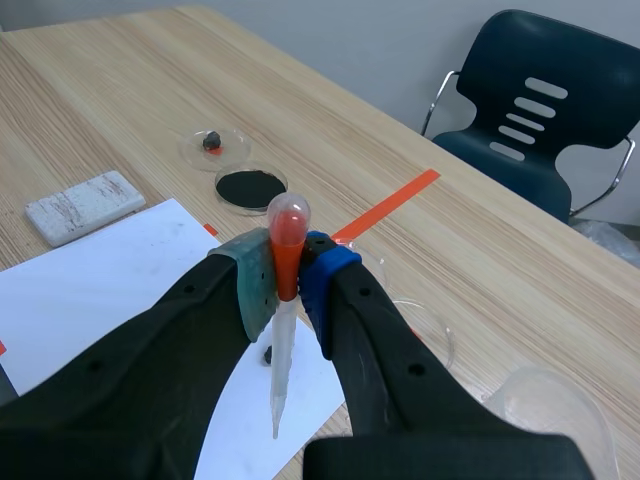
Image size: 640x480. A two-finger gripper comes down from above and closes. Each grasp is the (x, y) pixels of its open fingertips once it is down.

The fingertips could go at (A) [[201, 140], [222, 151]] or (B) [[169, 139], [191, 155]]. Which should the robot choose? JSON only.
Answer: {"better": "A", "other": "misses"}

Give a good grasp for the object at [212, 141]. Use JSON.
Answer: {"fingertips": [[196, 145], [228, 145]]}

